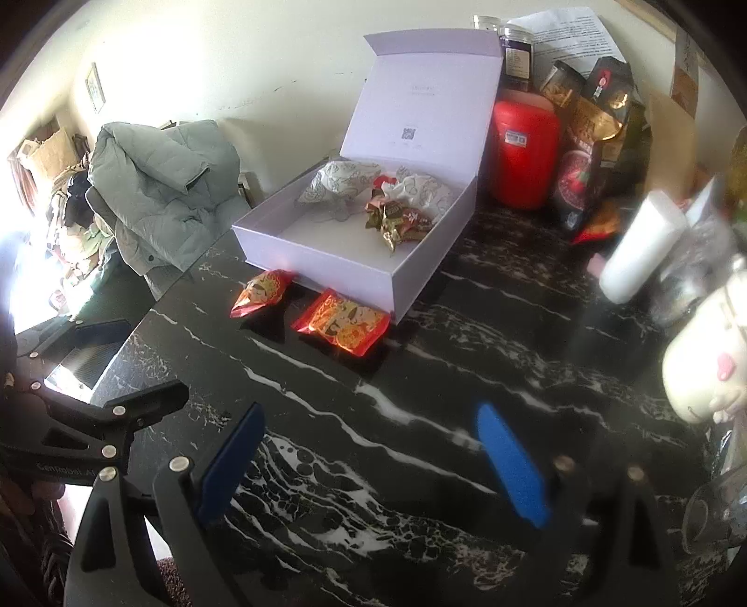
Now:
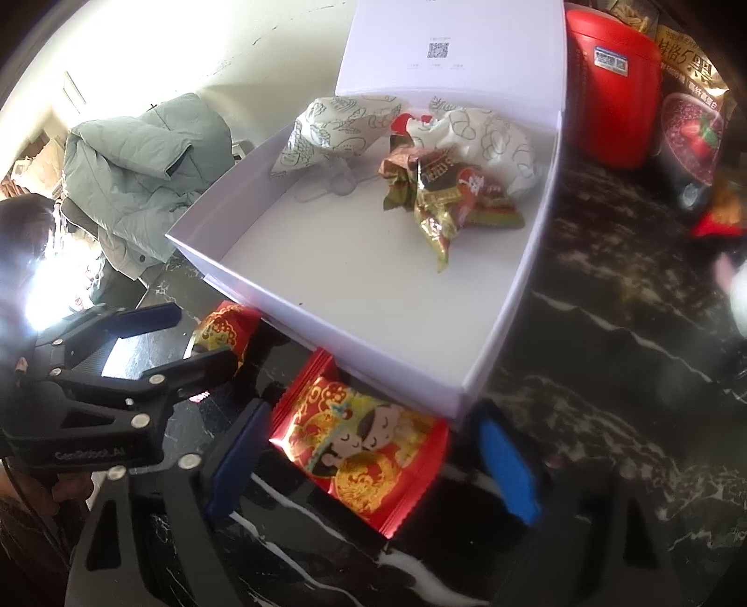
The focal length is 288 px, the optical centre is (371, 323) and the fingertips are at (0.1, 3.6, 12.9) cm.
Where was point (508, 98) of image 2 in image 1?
[444, 167]
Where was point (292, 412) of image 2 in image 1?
[315, 311]
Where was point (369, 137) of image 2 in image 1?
[360, 188]
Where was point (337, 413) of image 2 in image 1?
[339, 308]
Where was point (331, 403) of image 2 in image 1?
[336, 304]
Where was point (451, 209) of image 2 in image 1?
[397, 227]
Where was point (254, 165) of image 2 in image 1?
[287, 194]
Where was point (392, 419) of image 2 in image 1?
[364, 312]
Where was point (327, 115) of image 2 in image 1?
[338, 173]
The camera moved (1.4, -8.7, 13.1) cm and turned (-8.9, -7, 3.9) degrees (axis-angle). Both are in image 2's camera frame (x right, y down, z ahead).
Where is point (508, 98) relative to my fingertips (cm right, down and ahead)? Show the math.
In image 1: (444, 167)
Lens distortion: too large to triangulate
Depth ≈ 15.1 cm
Right of the camera ≈ 10.5 cm
Down from the camera ≈ -17.3 cm
Offset = (right, down, depth) − fingertips = (10.5, -17.3, 15.1) − (0.1, 3.6, 12.9) = (10.4, -20.9, 2.2) cm
Would closing now pinch that exact spot? no
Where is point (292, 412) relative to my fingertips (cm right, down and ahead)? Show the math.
In image 1: (315, 311)
Lens distortion: small
Without the rotation = (315, 311) rotated by (8.9, 7, -3.9) degrees = (348, 269)
Parallax in y = 269 − 412 = -143 px
Pixels from centre = 269 − 323 = -54 px
Depth = (focal length × move down − pixels from centre × move ahead) / parallax = (288 × (-8.7) − (-54) × 13.1) / (-143) = (-2505.6 − (-707.4)) / (-143) = -1798.2 / (-143) = 12.6 cm
Right of the camera ≈ -3.6 cm
Down from the camera ≈ 4.1 cm
Offset = (right, down, depth) − fingertips = (-3.6, 4.1, 12.6) − (0.1, 3.6, 12.9) = (-3.7, 0.5, -0.3) cm
Would closing now pinch that exact spot? maybe
